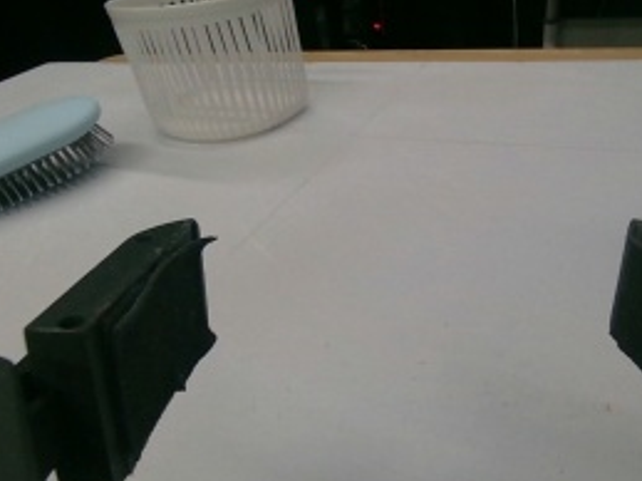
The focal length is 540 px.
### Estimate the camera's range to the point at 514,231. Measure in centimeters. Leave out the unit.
23.6

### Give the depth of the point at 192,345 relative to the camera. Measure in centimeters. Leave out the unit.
9.2

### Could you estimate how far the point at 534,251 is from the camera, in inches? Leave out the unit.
8.8

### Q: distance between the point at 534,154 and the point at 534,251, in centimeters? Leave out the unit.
9.0

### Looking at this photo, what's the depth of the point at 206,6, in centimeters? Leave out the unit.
32.7

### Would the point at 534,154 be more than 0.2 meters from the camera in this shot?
Yes

